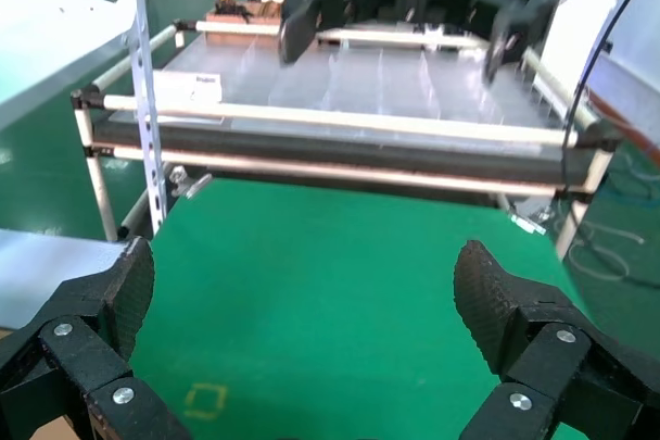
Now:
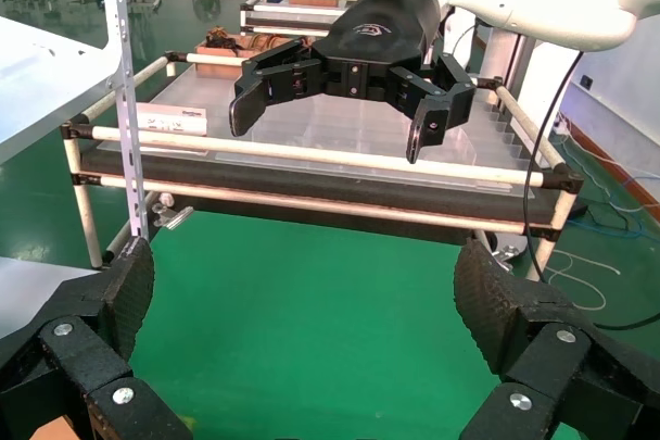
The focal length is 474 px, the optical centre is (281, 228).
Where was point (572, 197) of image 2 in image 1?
[608, 156]
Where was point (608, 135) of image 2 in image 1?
[629, 100]
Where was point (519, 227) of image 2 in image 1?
[550, 190]
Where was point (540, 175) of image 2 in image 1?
[574, 134]
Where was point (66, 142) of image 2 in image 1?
[77, 113]
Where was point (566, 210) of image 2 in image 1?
[600, 171]
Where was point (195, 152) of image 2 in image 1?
[210, 120]
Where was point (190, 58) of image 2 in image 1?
[199, 26]
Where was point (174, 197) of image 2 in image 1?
[187, 169]
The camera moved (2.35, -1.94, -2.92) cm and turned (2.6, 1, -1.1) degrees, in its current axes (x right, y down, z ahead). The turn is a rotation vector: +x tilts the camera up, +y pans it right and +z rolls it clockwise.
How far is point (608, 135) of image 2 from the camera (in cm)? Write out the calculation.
Match in image 1: (629, 100)
Lens distortion: small
Corrected for the turn = (629, 100) rotated by (-2.6, -1, 1.1) degrees = (615, 131)
Parallax in x = 615 − 608 = 7 px, too small to triangulate
Depth by eye ≈ 295.6 cm
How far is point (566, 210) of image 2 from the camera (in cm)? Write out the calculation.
Match in image 1: (600, 171)
Lens distortion: small
Corrected for the turn = (600, 171) rotated by (-2.6, -1, 1.1) degrees = (588, 199)
Parallax in x = 588 − 566 = 22 px
Pixels from centre = 588 − 281 = 307 px
Depth = (focal length × move right − pixels from centre × move ahead) ÷ parallax = (474 × 2.35 − 307 × (-2.92)) ÷ 22 = (1113.9 − (-896.44)) ÷ 22 = 2010.34 ÷ 22 = 91.4 cm
